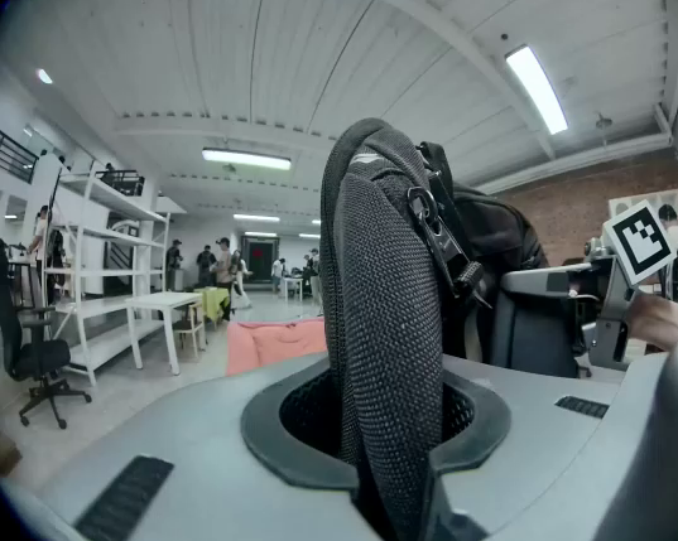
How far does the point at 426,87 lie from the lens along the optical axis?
1.300 meters

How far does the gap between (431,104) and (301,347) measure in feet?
8.477

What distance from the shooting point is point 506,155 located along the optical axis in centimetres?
203.6

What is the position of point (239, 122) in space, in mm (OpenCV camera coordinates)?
(-1331, -1816, 1933)

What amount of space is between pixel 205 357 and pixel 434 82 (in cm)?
408.8

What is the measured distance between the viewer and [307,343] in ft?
3.247

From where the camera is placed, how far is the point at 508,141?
1727 millimetres

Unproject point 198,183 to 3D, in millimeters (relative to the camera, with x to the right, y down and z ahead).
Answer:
(-3193, -1853, 3637)

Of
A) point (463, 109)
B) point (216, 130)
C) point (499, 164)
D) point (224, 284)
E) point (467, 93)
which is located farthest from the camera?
point (224, 284)

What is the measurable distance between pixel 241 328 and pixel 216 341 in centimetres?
247.8

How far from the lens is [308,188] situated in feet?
13.476

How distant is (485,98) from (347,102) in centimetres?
154.6

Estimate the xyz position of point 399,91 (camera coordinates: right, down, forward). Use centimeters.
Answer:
(56.0, -184.9, 142.1)

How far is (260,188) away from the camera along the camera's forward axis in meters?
4.095

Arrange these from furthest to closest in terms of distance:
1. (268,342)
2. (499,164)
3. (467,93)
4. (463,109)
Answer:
(499,164)
(463,109)
(467,93)
(268,342)

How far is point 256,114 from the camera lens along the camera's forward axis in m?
1.835

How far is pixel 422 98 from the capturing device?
1458 mm

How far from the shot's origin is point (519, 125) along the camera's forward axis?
4.492 feet

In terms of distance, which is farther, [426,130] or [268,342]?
[426,130]

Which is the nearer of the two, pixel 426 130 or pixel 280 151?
pixel 426 130

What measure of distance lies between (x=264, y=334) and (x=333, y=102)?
2306 millimetres

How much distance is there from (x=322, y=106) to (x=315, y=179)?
1954 millimetres

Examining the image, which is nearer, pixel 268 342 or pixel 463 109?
pixel 268 342
